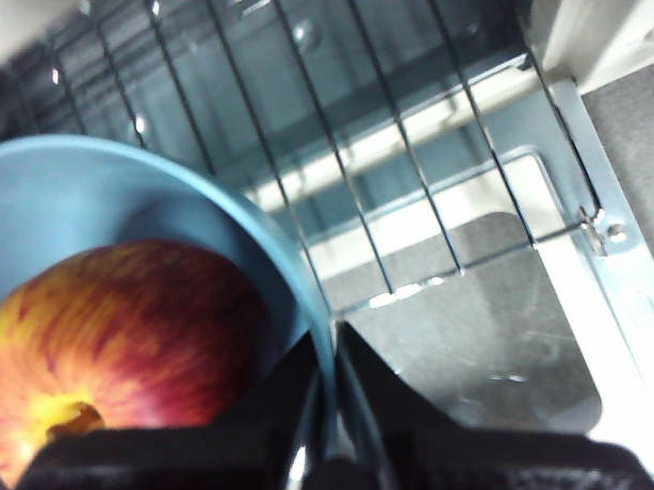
### Can you tell how far the apple at (112, 341) is from the camera? [cm] Digits only.
11.5

### distance from camera to point (575, 159)? [cm] Digits only.
19.5

### How far would I have to move to get from the apple at (112, 341) to point (199, 127) in a straight line? [cm] Digits only.
15.9

### Going by depth from the camera, is point (147, 215) the nearer one relative to point (199, 127)? (yes/no)
Yes.

### Tell me if point (273, 320) is farther away than point (527, 370). (yes/no)
No.

### How much farther from the camera is point (385, 340) than point (545, 75)? [cm] Digits only.
5.2

### Please compute the straight-line distance between point (527, 370) and point (147, 215). [cm] Digits only.
17.9

